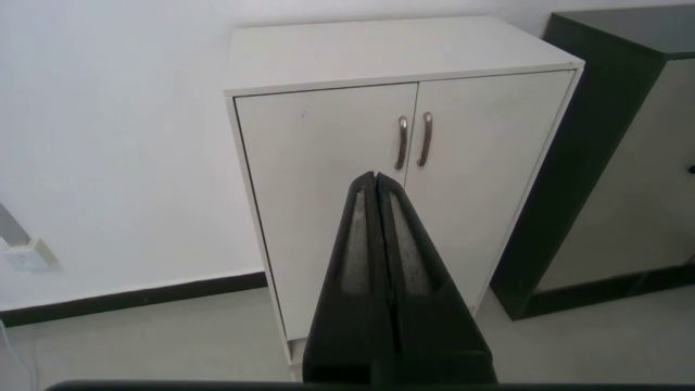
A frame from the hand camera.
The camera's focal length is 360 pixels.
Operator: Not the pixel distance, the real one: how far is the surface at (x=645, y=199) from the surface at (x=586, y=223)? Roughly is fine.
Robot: Approximately 160 millimetres
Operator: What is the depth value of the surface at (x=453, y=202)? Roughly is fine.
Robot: Approximately 764 millimetres
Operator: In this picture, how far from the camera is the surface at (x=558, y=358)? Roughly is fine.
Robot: Approximately 1139 millimetres
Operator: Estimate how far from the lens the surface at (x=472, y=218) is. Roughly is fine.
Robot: Approximately 818 millimetres
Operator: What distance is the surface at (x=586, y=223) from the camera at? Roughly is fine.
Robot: Approximately 931 millimetres
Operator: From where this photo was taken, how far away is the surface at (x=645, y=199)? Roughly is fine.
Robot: Approximately 918 millimetres
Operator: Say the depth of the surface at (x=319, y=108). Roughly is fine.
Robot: Approximately 543 millimetres
